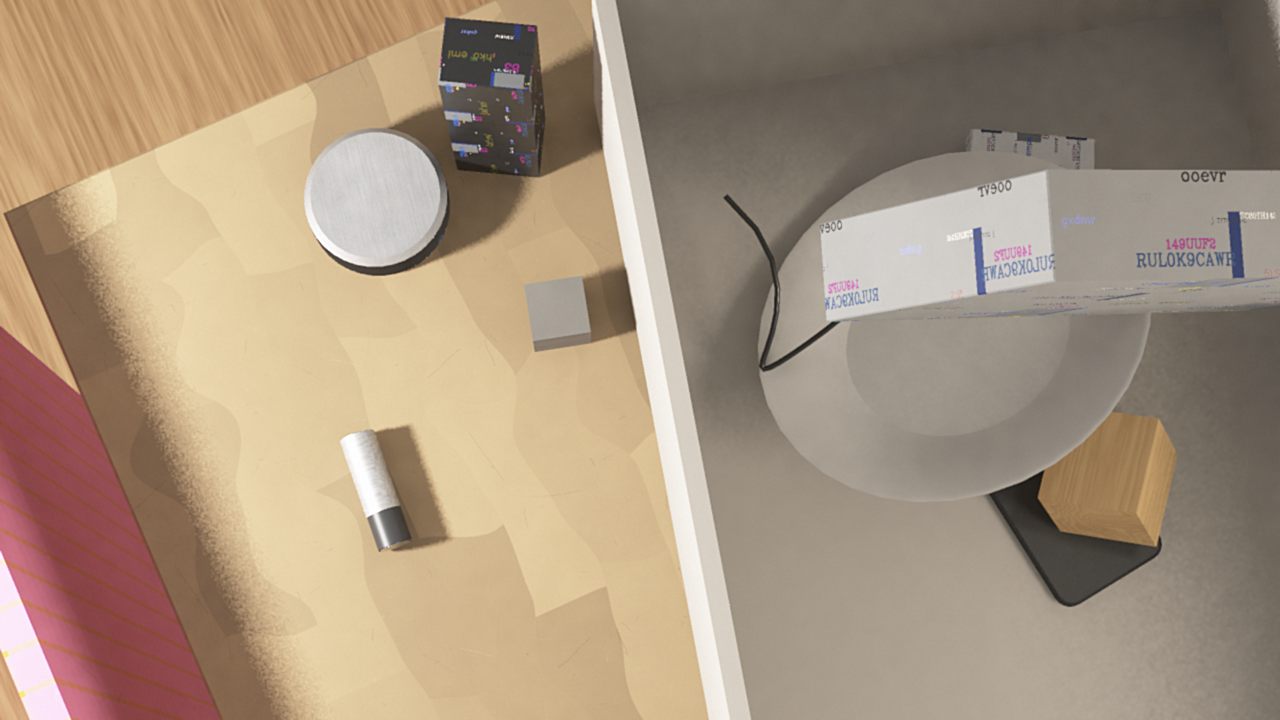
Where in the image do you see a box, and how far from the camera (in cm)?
[1062,248], 119.3 cm

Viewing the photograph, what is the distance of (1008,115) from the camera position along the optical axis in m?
1.593

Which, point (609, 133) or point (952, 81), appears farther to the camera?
point (952, 81)

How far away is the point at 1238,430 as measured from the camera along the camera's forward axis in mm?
1559

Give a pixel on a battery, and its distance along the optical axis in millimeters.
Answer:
(376, 490), 1528 millimeters

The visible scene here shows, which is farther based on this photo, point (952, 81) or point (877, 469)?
point (952, 81)

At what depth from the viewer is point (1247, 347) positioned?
1568mm

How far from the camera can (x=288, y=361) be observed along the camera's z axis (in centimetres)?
156.3

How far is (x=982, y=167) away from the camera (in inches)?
61.04

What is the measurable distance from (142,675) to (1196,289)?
805 millimetres

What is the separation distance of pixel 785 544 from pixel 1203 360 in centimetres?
27.6

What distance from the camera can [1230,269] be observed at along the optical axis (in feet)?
4.059

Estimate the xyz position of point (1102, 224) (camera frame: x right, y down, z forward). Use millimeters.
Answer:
(214, -63, 1204)

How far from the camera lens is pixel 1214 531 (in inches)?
60.91

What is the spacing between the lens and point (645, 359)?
5.009 ft

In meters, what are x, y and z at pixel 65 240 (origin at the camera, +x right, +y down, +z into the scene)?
(-0.347, -0.072, 1.575)

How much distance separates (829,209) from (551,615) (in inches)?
11.61

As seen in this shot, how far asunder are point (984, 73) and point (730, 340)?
0.752 feet

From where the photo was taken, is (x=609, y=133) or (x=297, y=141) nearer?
(x=609, y=133)
